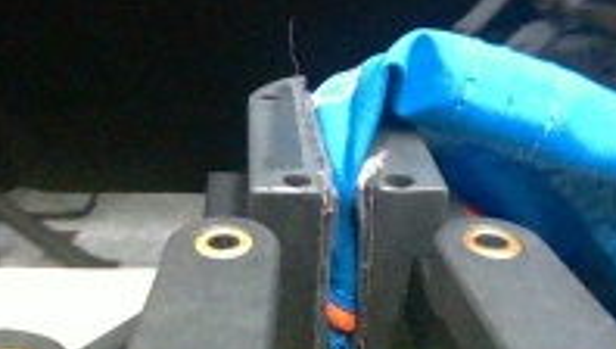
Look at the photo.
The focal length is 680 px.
Input: does pixel (x=499, y=169) sit closer to the lens than pixel (x=222, y=294) does
Options: No | Yes
Output: No
Input: what's the real distance pixel (x=222, y=294) to pixel (x=546, y=129)
Options: 33 millimeters | 51 millimeters
Output: 51 millimeters
Input: From the camera, how far is pixel (x=546, y=129)?
Options: 48 millimeters | 93 millimeters | 180 millimeters | 348 millimeters
Output: 93 millimeters
Input: Does pixel (x=150, y=42) lie beyond 3200 millimeters of the camera?
Options: No | Yes
Output: No
Input: Taking depth into account, what's the distance between pixel (x=150, y=42) and pixel (x=60, y=328)?
Options: 507 millimeters | 961 millimeters | 1822 millimeters
Output: 961 millimeters
Input: Find the distance between pixel (x=60, y=328) and the camera.
Options: 719 millimeters | 359 millimeters | 253 millimeters | 508 millimeters
Output: 508 millimeters
Input: Find the distance between pixel (x=210, y=119) and the camera.
Options: 937 millimeters | 595 millimeters | 1475 millimeters
Output: 1475 millimeters
